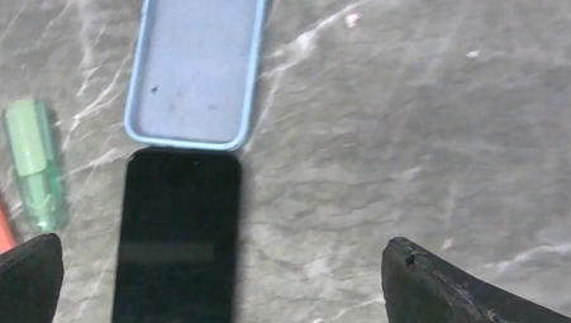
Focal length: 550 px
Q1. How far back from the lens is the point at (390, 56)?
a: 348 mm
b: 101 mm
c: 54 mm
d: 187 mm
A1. a: 348 mm

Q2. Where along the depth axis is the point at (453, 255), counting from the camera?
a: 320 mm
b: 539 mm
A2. a: 320 mm

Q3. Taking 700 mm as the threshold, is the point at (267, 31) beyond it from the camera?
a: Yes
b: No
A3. b: No

